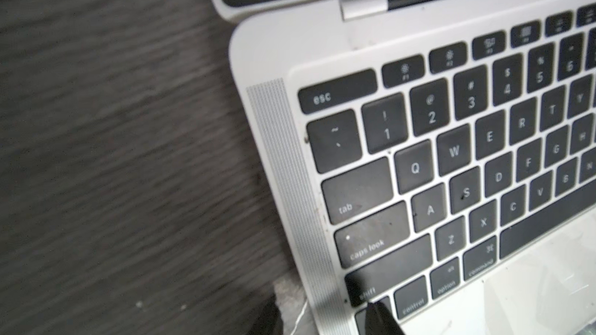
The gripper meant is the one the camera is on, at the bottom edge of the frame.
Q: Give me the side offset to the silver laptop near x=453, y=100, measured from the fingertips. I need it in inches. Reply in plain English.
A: I need to move sideways to line up with the silver laptop near x=453, y=100, and the move is 1.9 inches right.
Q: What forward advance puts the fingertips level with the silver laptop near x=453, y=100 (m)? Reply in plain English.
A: Only counting the approach direction, the silver laptop near x=453, y=100 is forward of the fingertip plane by 0.031 metres.
